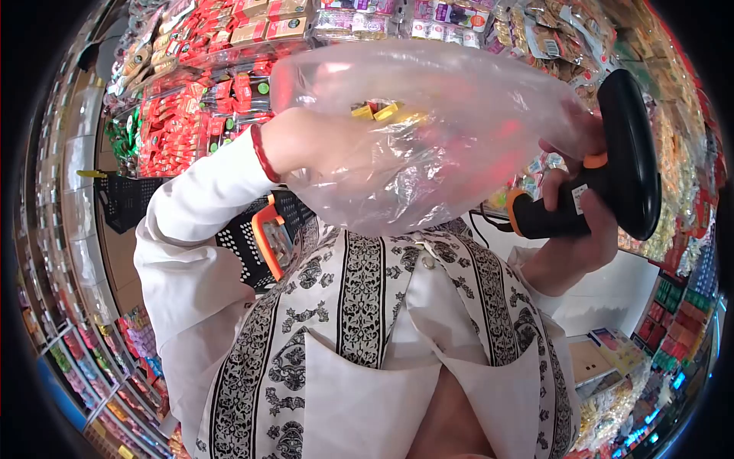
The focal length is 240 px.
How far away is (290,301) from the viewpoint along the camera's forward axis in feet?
0.605

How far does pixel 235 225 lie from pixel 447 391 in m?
1.187

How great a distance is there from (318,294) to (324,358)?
0.056m

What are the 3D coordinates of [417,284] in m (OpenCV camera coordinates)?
(0.036, 0.038, 0.192)

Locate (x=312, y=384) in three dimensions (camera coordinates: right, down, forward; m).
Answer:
(-0.042, 0.099, 0.135)

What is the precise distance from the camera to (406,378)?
0.133m

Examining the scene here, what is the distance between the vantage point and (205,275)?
6.59 inches

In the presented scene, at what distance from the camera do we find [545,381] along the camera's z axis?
0.474ft

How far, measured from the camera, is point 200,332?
0.144 m

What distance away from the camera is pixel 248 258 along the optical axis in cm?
106.7

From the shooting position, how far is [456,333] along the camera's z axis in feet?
0.566

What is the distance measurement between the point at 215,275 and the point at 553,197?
286 millimetres

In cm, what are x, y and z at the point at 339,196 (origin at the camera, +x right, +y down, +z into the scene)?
(-2.7, -3.4, 18.3)

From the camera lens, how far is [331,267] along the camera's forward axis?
0.199 meters

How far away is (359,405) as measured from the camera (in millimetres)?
121
